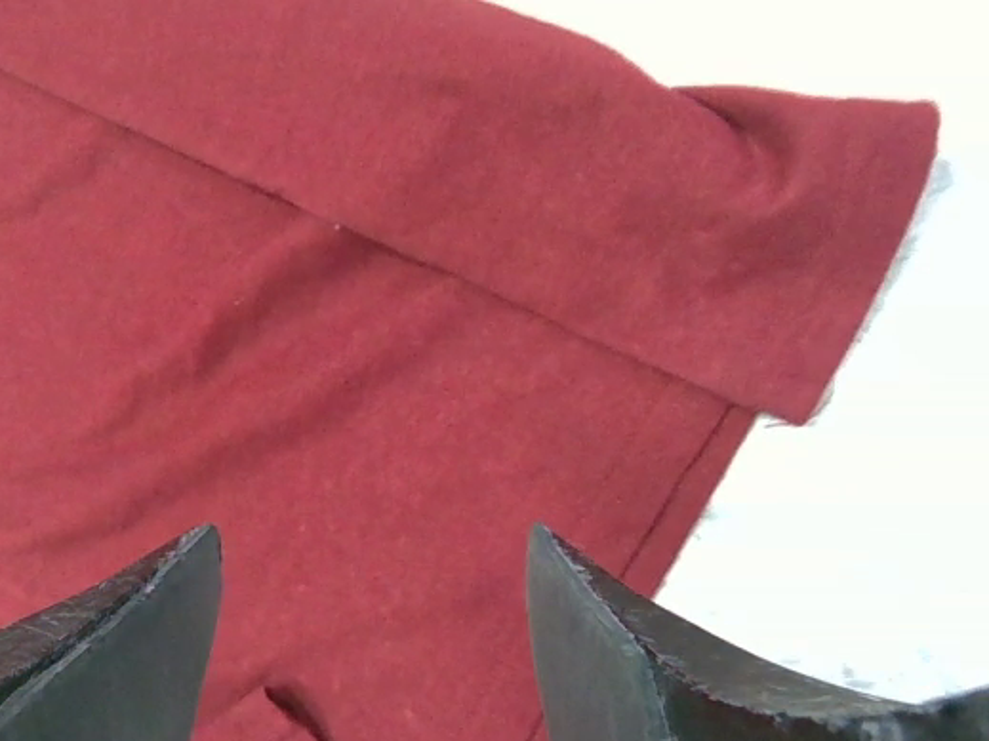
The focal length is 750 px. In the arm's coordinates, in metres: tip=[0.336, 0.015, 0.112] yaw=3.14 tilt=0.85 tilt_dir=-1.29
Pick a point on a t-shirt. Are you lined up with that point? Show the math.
T-shirt: pixel (370, 286)
Spot straight below the gripper: (476, 490)
Error right in the picture ≈ -0.035 m
Error up in the picture ≈ 0.066 m
Picture right, in the arm's axes = (cos(yaw), sin(yaw)) = (cos(3.14), sin(3.14)) = (-1.000, 0.002)
Picture up, in the arm's axes = (-sin(yaw), cos(yaw)) = (-0.002, -1.000)
Move = error right · picture right + error up · picture up = -0.035 · (-1.000, 0.002) + 0.066 · (-0.002, -1.000) = (0.035, -0.066) m
New position = tip + move = (0.336, 0.015) + (0.035, -0.066) = (0.371, -0.051) m
Length of the move = √(0.035² + (-0.066)²) = 0.075 m
Lined up (within 0.02 m)? 0.075 ≥ 0.02, so no
